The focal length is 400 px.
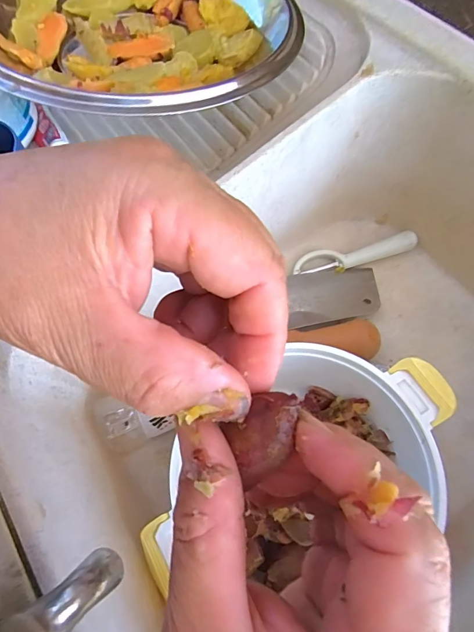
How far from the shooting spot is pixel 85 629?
0.208m

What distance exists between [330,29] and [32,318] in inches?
18.59

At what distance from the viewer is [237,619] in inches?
3.89

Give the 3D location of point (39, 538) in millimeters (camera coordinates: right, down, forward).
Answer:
(-109, 123, 221)

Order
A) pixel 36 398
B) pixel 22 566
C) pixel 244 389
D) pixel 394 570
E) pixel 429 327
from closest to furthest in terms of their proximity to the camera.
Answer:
pixel 394 570
pixel 244 389
pixel 22 566
pixel 36 398
pixel 429 327

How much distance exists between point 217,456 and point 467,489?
1.282 ft

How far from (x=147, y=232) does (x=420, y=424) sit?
1.028 ft

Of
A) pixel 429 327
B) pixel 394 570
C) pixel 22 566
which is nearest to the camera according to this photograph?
pixel 394 570

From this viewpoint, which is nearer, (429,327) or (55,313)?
(55,313)

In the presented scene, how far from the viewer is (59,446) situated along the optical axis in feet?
1.026

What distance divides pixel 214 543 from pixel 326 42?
48.1cm

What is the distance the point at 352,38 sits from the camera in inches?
16.19

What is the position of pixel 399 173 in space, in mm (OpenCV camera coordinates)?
(190, -166, 466)

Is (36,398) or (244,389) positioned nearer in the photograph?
(244,389)

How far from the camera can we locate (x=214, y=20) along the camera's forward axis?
0.438 meters

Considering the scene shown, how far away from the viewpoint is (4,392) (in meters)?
0.287

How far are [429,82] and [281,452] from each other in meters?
0.397

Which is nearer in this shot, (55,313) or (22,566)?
(55,313)

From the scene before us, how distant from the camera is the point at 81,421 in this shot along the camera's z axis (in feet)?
1.247

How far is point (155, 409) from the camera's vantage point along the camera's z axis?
0.103 metres

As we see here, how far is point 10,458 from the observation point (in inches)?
9.53

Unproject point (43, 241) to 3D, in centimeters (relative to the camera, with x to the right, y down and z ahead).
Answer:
(-4.6, -1.8, 9.5)

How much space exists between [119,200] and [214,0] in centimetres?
46.6
